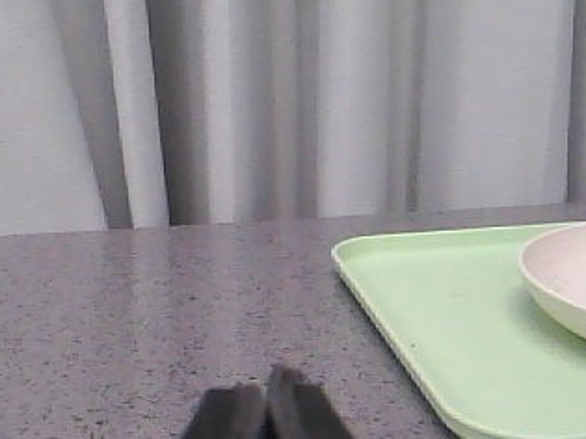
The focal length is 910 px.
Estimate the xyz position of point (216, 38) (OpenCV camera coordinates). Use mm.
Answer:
(-52, -123, 620)

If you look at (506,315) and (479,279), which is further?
(479,279)

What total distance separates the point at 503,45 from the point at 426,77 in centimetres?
5.8

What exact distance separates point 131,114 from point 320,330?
0.24 m

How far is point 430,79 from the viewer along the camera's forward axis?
0.68m

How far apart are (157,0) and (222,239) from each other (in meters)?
0.17

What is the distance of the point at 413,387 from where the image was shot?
0.39 meters

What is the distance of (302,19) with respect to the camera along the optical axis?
0.65 m

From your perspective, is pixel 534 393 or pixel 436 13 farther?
pixel 436 13

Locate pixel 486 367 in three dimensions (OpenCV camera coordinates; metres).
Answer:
(0.085, 0.065, 0.403)

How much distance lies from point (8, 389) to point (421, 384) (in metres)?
0.18

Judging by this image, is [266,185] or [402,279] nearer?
[402,279]

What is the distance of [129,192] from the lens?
2.114 feet

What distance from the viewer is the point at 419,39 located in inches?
26.46

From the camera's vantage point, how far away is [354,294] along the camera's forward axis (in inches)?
19.21

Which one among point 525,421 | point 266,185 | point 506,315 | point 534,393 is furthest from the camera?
point 266,185

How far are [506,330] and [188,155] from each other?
11.64 inches

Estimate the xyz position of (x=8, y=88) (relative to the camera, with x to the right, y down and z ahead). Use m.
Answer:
(-0.191, -0.088, 0.609)

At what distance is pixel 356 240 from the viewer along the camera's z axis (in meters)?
0.56

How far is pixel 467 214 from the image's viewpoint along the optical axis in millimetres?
681

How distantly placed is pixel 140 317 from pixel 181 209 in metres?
0.20

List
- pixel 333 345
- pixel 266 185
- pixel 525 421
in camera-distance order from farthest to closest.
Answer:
pixel 266 185 → pixel 333 345 → pixel 525 421

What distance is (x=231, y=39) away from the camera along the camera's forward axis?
2.033 feet
